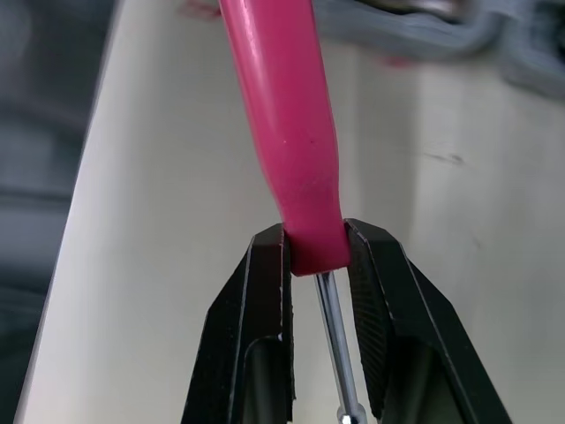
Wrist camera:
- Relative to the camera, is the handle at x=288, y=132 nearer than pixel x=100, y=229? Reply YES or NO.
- YES.
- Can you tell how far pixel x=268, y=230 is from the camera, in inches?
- 3.6 in.
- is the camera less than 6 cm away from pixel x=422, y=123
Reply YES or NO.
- NO.
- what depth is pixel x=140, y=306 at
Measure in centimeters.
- 14.0 cm.
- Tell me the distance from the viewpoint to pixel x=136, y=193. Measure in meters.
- 0.142 m.
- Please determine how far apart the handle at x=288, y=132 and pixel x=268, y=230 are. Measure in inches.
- 1.0 in.
